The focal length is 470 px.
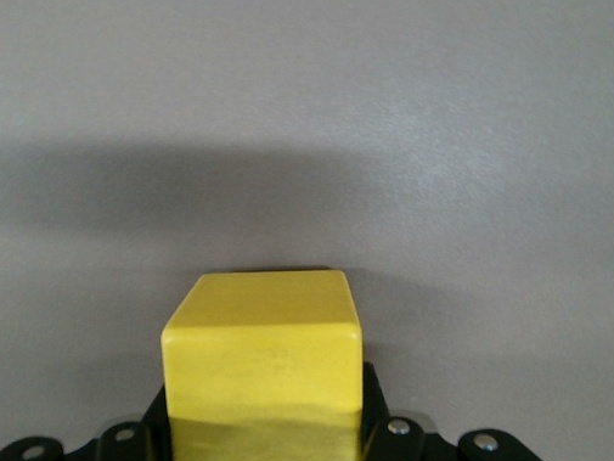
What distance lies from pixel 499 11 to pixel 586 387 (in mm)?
140

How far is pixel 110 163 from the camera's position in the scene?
16.6 centimetres

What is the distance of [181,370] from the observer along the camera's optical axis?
120 millimetres

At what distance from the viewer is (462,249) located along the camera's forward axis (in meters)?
0.170

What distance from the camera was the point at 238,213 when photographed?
168mm

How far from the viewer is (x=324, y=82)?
0.532 ft

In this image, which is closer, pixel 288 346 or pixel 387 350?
pixel 288 346

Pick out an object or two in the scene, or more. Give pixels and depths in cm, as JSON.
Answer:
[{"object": "block", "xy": [265, 378], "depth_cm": 12.0}]

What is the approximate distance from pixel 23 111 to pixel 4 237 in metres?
0.046

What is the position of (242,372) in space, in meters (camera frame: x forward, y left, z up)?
(0.120, 0.016, -0.036)

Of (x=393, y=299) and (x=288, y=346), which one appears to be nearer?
(x=288, y=346)

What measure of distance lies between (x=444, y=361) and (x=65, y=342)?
14.1 cm

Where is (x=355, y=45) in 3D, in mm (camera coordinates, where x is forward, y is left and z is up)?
(160, -17, 64)

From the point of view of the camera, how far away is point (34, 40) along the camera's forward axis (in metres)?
0.161

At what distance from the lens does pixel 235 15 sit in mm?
159

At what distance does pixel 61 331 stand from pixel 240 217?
8.0 cm

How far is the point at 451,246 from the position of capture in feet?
0.556
